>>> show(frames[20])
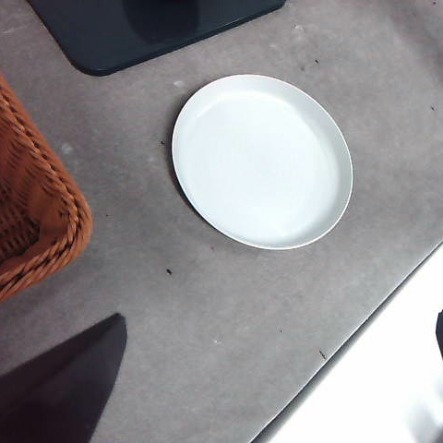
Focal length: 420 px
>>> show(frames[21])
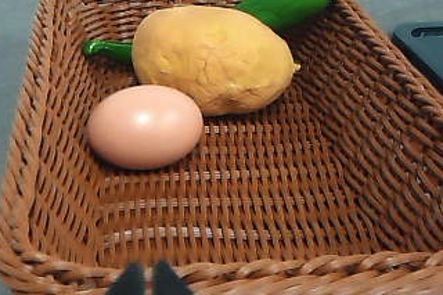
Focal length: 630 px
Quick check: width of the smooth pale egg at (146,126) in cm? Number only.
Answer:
6.1
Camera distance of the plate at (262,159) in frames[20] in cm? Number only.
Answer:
42.7
